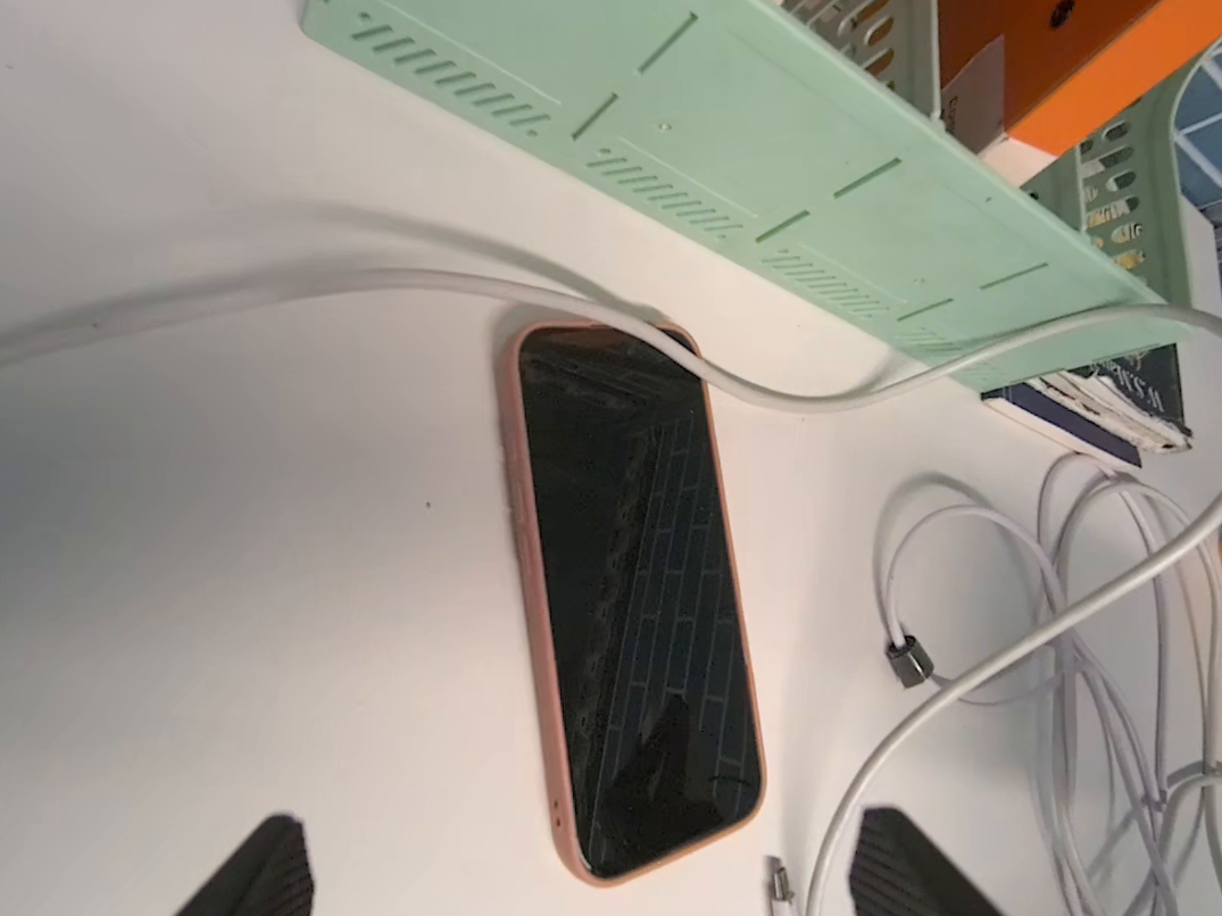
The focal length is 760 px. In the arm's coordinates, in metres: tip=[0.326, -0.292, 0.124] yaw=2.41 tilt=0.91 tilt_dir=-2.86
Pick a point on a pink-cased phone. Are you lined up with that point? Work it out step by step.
Pink-cased phone: at (510, 373)
Where the gripper would land if lowered vertically: (327, 720)
Error right in the image ≈ 0.043 m
Error up in the image ≈ 0.086 m
Image right, in the arm's axes = (cos(yaw), sin(yaw)) = (cos(2.41), sin(2.41)) = (-0.744, 0.668)
Image up, in the arm's axes = (-sin(yaw), cos(yaw)) = (-0.668, -0.744)
Move = error right × image right + error up × image up = 0.043 × (-0.744, 0.668) + 0.086 × (-0.668, -0.744) = (-0.089, -0.035) m
Target = tip + move = (0.326, -0.292) + (-0.089, -0.035) = (0.237, -0.327) m
Distance to move = √((-0.089)² + (-0.035)²) = 0.096 m
Lined up (within 0.02 m)? 0.096 ≥ 0.02, so no
